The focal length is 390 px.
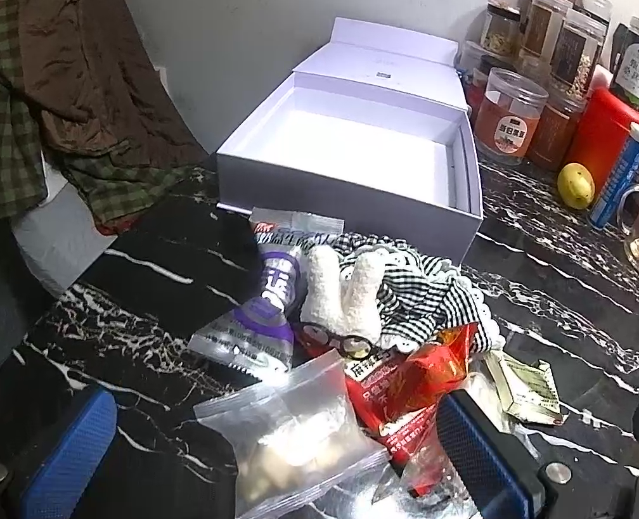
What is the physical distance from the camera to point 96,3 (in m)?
0.601

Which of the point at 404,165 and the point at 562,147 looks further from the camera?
the point at 562,147

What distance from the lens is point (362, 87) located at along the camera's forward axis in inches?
17.57

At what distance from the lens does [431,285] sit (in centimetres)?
23.1

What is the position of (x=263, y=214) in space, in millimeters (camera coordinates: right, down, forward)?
(-40, -33, 280)

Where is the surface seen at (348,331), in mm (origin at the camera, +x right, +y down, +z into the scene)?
(17, 42, 224)

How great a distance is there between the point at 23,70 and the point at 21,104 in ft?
0.217

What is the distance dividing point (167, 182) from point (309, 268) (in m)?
0.672

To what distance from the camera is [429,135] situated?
18.31 inches

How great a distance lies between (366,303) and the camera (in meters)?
0.224

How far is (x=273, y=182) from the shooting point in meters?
0.311

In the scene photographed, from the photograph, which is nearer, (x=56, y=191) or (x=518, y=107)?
(x=518, y=107)

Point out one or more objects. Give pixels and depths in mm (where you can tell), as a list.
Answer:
- purple packet [268,305]: 221 mm
- clear zip bag [300,441]
- red packet [414,381]: 194 mm

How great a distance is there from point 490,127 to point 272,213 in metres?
0.345

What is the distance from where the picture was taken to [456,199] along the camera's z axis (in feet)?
1.251

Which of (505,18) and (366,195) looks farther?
(505,18)

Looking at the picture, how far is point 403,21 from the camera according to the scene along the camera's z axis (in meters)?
0.597

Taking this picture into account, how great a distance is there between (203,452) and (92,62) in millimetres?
783
